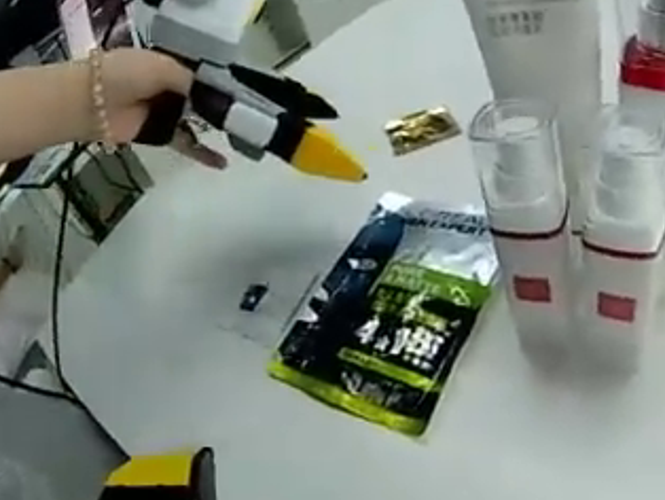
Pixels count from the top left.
Question: Quick one: how much further out is the point at (x=164, y=64) than the tall white tube near (x=528, y=7)?
Answer: roughly 13 cm

Question: How far does the point at (x=445, y=350) lie from the point of view of this shot?
Answer: roughly 22 cm

Question: Which of the point at (x=530, y=179) and the point at (x=255, y=26) is the camera farther from?
Answer: the point at (x=255, y=26)

Question: From this vantage point, how far off is the point at (x=367, y=126)?
Answer: roughly 46 cm

Question: Where along the depth axis is the point at (x=363, y=414), counting from the camera?
Answer: roughly 22 cm

